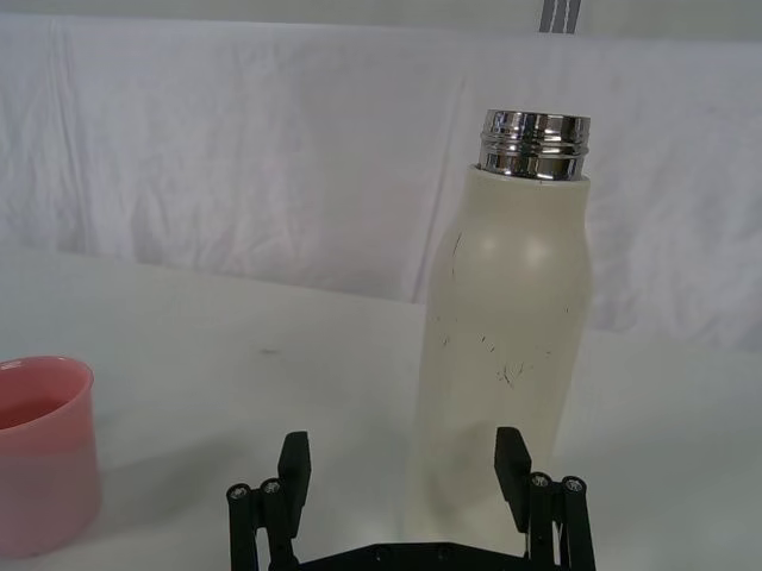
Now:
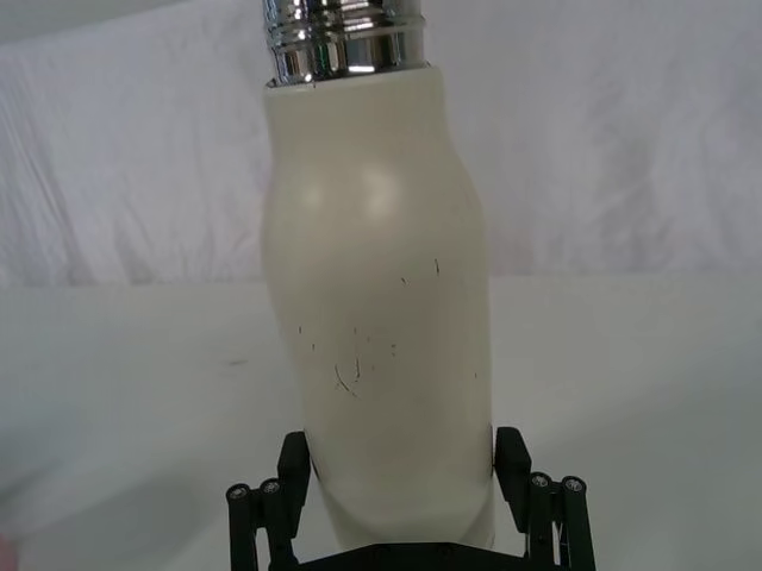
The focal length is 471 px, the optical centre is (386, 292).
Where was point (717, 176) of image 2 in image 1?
[681, 267]
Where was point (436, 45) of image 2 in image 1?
[478, 113]
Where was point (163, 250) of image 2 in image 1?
[179, 236]
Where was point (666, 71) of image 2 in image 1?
[657, 176]
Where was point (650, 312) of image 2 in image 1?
[619, 368]
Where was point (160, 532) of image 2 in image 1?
[219, 490]
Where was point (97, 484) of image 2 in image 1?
[149, 444]
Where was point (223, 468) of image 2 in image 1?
[267, 444]
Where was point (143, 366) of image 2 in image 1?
[170, 344]
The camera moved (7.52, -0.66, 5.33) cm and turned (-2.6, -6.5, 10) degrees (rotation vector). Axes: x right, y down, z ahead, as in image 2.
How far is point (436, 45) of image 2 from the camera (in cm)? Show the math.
In image 1: (478, 113)
Lens distortion: small
Without the rotation = (478, 113) rotated by (2.6, 6.5, -10) degrees = (501, 64)
Parallax in x = 501 − 436 = 65 px
Pixels from centre = 501 − 386 = 115 px
Depth = (focal length × move right − pixels from centre × move ahead) ÷ parallax = (471 × 7.52 − 115 × 5.33) ÷ 65 = (3541.92 − 612.95) ÷ 65 = 2928.97 ÷ 65 = 45.1 cm
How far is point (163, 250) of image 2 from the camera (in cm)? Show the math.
In image 1: (179, 236)
Lens distortion: small
Without the rotation = (179, 236) rotated by (2.6, 6.5, -10) degrees = (231, 248)
Parallax in x = 231 − 163 = 68 px
Pixels from centre = 231 − 386 = -155 px
Depth = (focal length × move right − pixels from centre × move ahead) ÷ parallax = (471 × 7.52 − (-155) × 5.33) ÷ 68 = (3541.92 − (-826.15)) ÷ 68 = 4368.07 ÷ 68 = 64.2 cm
